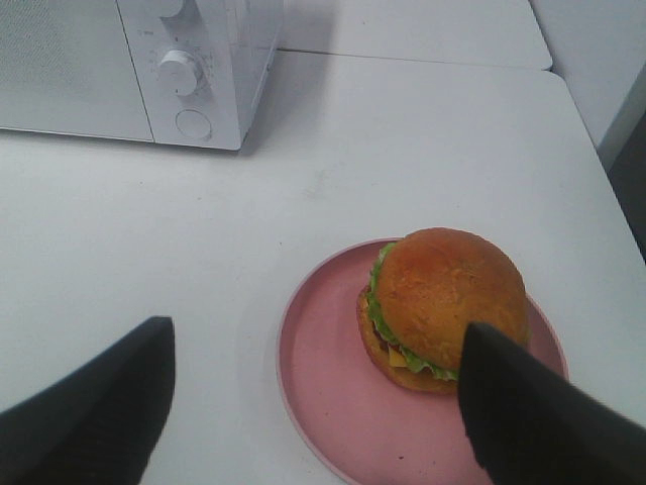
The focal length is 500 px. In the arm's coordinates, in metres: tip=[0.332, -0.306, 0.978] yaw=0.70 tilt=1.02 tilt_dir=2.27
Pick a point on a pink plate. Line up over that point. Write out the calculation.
Pink plate: at (333, 395)
Spot straight below the gripper: below the picture
Offset right in the picture: about 0.016 m
Offset up in the picture: about 0.076 m
Picture right, in the arm's axes = (cos(yaw), sin(yaw)) = (cos(0.70), sin(0.70)) = (0.765, 0.644)
Picture up, in the arm's axes = (-sin(yaw), cos(yaw)) = (-0.644, 0.765)
Move = offset right * picture right + offset up * picture up = 0.016 * (0.765, 0.644) + 0.076 * (-0.644, 0.765) = (-0.037, 0.068) m
New position = tip + move = (0.332, -0.306) + (-0.037, 0.068) = (0.295, -0.238) m
Length of the move = sqrt((-0.037)^2 + 0.068^2) = 0.077 m
Lined up to begin with (within 0.02 m)? 0.077 >= 0.02, so no
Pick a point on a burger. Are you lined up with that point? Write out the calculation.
Burger: at (444, 304)
Spot straight below the gripper: below the picture
Offset right in the picture: about 0.079 m
Offset up in the picture: about 0.100 m
Picture right, in the arm's axes = (cos(yaw), sin(yaw)) = (cos(0.70), sin(0.70)) = (0.765, 0.644)
Picture up, in the arm's axes = (-sin(yaw), cos(yaw)) = (-0.644, 0.765)
Move = offset right * picture right + offset up * picture up = 0.079 * (0.765, 0.644) + 0.100 * (-0.644, 0.765) = (-0.004, 0.127) m
New position = tip + move = (0.332, -0.306) + (-0.004, 0.127) = (0.328, -0.179) m
Length of the move = sqrt((-0.004)^2 + 0.127^2) = 0.127 m
Lined up (within 0.02 m)? 0.127 >= 0.02, so no
